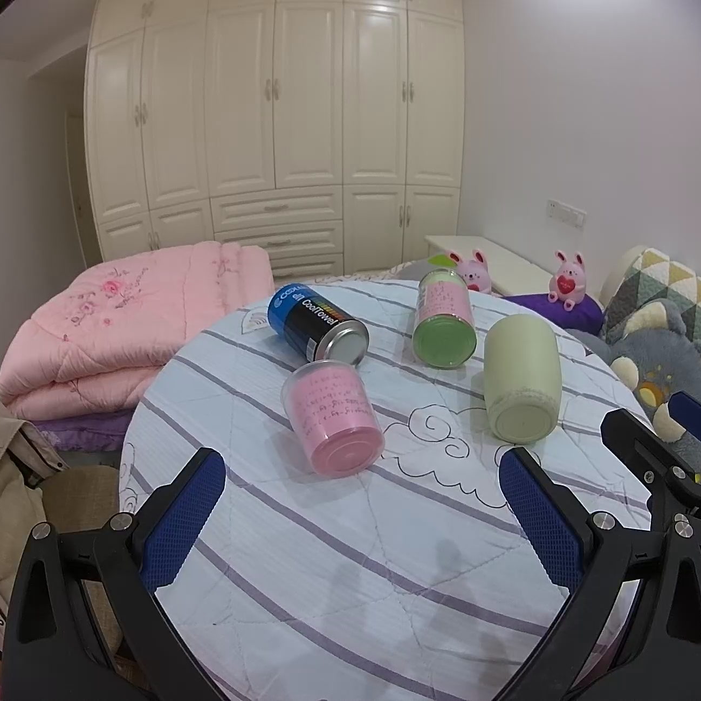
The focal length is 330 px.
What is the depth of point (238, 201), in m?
1.707
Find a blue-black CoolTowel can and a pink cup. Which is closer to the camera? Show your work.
Blue-black CoolTowel can: pixel (311, 324), depth ≈ 31.6 cm
Pink cup: pixel (323, 398), depth ≈ 22.9 cm
Compare the depths: 22.9 < 31.6
Closer: pink cup
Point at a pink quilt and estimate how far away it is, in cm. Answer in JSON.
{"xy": [90, 351], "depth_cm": 63.6}
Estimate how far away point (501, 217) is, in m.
1.645
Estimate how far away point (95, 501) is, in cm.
44.0
